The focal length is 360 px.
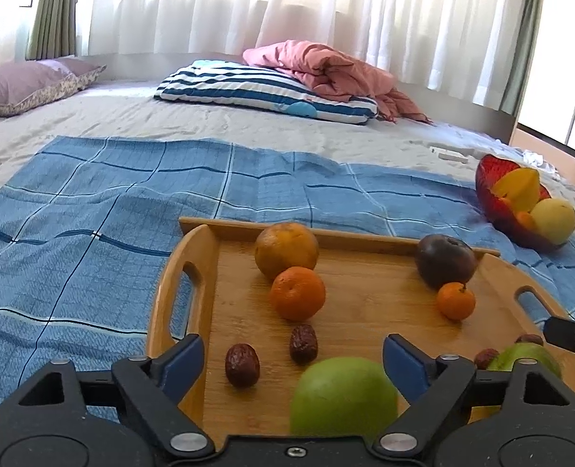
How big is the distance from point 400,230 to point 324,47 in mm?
853

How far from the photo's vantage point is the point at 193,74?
107.8 centimetres

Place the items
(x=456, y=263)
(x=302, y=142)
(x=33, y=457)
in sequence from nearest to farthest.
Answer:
(x=33, y=457) → (x=456, y=263) → (x=302, y=142)

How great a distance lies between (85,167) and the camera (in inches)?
17.14

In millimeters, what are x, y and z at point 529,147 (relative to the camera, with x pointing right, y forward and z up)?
(1158, 1399, 430)

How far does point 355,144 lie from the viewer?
0.84m

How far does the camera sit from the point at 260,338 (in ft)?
0.80

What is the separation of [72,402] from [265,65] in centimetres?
128.3

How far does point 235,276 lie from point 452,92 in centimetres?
173.7

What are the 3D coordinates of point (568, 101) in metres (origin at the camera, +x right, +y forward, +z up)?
(1.212, 1.114, 0.598)

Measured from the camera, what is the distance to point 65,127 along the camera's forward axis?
0.68 m

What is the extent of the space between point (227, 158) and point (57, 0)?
1327mm

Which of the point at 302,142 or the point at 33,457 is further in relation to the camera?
the point at 302,142

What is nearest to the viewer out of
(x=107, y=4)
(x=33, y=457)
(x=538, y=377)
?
(x=33, y=457)

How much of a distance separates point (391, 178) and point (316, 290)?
0.41 m

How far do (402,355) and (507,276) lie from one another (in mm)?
309

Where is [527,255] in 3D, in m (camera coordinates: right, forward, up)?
(0.359, 0.447, -0.028)

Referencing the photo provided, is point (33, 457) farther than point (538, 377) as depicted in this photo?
No

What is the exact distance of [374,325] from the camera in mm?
274

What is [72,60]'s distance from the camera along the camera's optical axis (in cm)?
117.2

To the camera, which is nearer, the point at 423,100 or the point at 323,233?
the point at 323,233

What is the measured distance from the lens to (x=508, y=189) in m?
0.53

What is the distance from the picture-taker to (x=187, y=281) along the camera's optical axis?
273 millimetres
